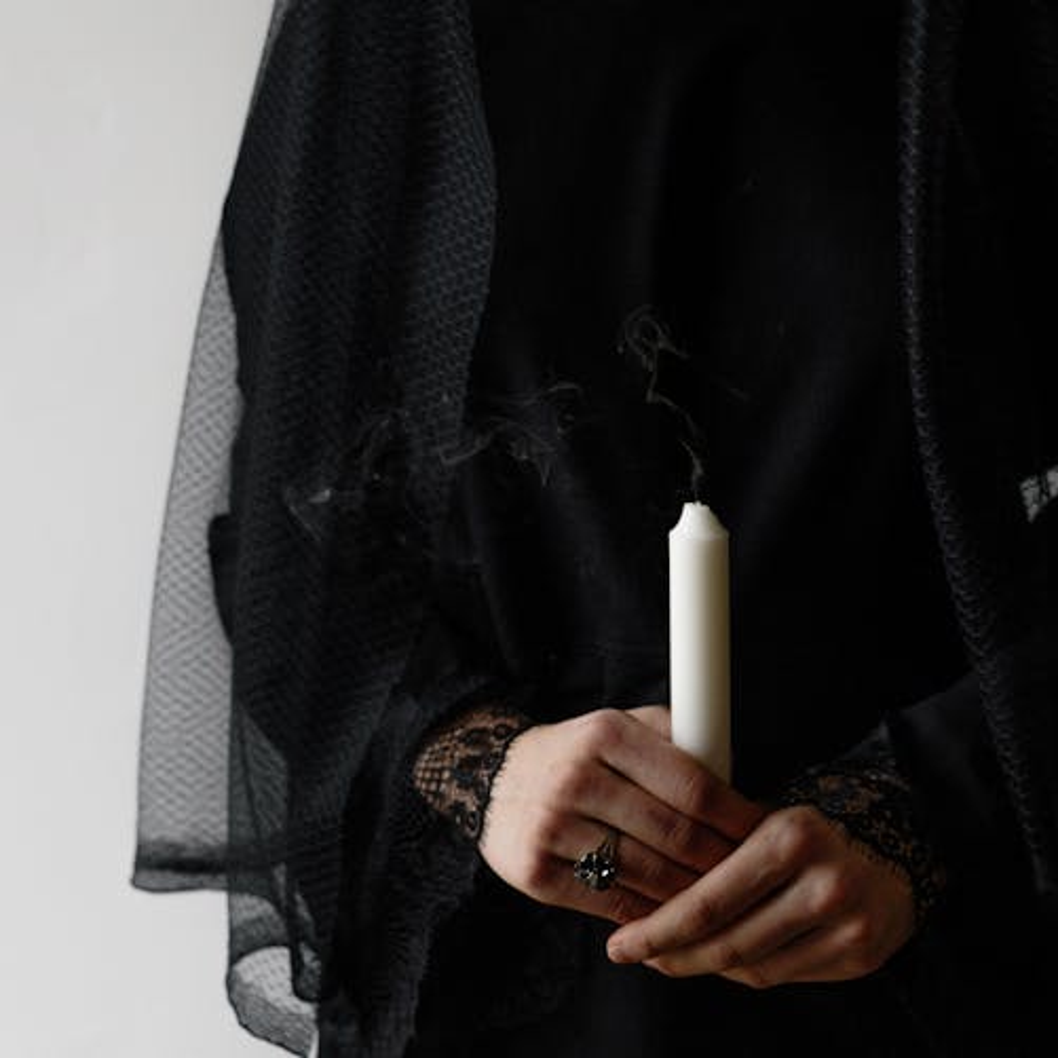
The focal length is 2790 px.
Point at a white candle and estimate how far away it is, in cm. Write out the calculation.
Location: (702, 638)
Edge pixels: (697, 503), (710, 769)
Size in pixels = sqrt((710 - 697)**2 + (769 - 503)**2) = 266 px
Physical size ~ 10.3 cm
Depth = focal length * physical size / size in pixels = 2790 * 10.3 / 266 = 108.0 cm
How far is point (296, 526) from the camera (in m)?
1.215
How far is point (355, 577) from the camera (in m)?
1.205
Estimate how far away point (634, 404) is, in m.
1.247
